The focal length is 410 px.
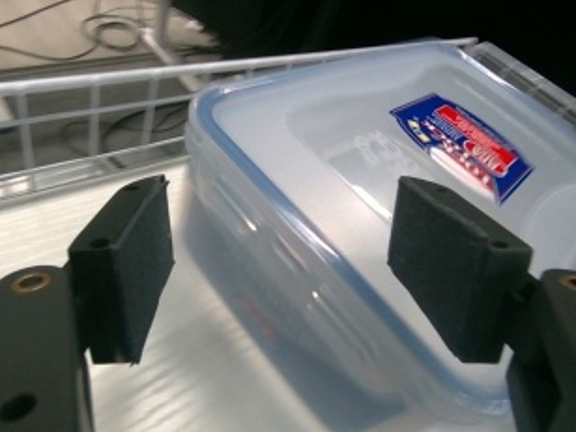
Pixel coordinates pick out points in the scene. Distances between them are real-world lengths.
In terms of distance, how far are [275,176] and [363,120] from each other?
0.056m

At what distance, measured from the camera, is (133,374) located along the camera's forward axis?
129 millimetres

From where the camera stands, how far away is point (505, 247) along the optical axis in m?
0.074

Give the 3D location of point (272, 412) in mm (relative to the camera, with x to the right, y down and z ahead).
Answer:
(-6, 67, 138)

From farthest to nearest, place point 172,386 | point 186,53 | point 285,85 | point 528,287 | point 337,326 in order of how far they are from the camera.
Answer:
point 186,53, point 285,85, point 172,386, point 337,326, point 528,287

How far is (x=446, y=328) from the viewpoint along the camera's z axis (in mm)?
83

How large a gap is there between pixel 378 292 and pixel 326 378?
5.7 cm

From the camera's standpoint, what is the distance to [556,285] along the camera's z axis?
7.0 centimetres

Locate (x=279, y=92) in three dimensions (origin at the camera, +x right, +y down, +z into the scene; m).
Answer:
(-0.003, -0.045, 0.149)

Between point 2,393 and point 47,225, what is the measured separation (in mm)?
125

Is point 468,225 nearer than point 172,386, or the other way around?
point 468,225

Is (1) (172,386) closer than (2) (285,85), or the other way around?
(1) (172,386)

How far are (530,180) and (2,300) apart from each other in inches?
7.39

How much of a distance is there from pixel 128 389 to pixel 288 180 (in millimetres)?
84

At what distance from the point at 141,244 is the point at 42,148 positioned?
1472 millimetres

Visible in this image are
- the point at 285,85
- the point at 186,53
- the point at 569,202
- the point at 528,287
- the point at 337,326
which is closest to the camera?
the point at 528,287

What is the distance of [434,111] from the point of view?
0.606ft

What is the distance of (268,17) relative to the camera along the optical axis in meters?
1.664

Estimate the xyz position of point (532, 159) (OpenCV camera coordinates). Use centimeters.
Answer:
(10.7, -2.5, 18.8)

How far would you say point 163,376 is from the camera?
0.433 feet

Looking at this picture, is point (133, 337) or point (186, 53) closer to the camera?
point (133, 337)

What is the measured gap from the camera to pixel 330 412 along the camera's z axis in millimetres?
139

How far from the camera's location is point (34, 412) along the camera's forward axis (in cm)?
4.4
